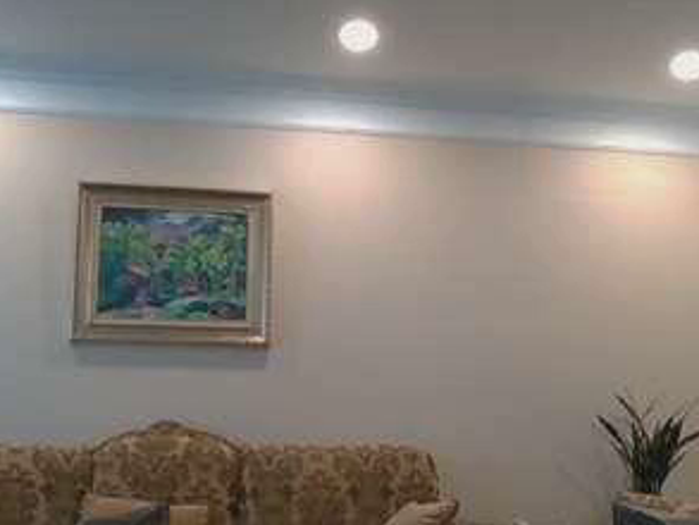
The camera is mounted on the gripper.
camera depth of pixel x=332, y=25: 12.1 ft
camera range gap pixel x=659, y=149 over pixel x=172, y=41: 2.3 ft
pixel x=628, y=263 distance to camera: 14.2 ft
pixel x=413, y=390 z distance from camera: 13.0 ft
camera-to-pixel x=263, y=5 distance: 11.6 ft
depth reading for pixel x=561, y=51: 12.9 ft
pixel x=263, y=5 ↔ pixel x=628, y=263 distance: 6.7 ft
